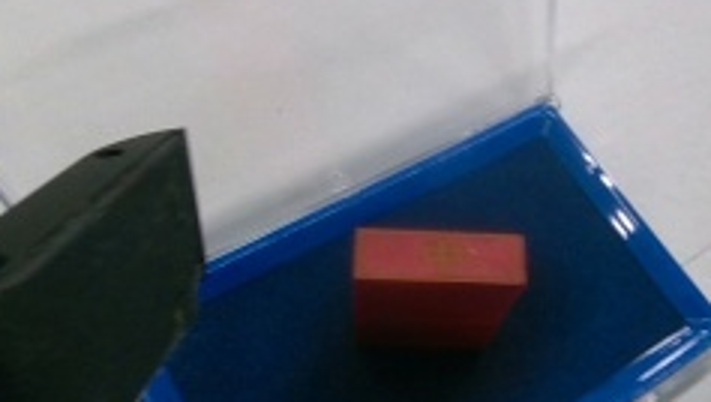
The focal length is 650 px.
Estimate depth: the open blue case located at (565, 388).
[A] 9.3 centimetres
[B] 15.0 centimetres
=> B
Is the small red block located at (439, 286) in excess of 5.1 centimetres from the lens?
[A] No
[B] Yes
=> B
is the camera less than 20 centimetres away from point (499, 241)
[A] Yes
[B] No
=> A
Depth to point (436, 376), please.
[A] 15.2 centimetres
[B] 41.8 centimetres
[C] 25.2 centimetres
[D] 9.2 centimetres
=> A
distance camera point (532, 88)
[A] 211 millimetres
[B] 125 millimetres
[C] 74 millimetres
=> A
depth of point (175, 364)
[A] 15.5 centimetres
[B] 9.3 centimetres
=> A
